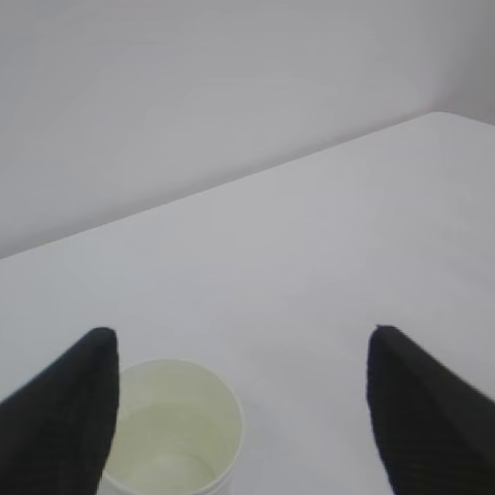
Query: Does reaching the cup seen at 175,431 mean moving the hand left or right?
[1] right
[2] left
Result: 2
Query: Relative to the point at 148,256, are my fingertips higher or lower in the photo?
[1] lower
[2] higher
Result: 1
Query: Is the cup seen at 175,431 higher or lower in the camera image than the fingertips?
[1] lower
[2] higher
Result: 1
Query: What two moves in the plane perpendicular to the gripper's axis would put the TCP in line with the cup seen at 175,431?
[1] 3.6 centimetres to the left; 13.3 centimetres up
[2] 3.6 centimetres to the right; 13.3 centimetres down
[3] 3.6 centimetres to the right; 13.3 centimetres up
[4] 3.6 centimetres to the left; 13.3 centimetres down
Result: 4
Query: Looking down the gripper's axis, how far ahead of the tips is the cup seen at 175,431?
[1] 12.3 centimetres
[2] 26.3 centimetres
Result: 1
